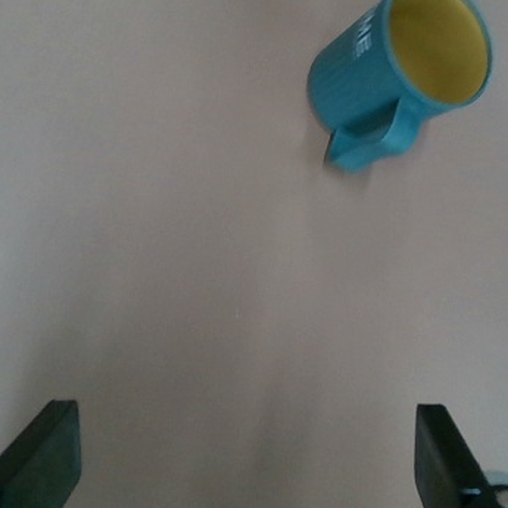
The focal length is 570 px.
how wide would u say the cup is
7.3 cm
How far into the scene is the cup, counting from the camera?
31.1 cm
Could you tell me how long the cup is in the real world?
12.0 cm
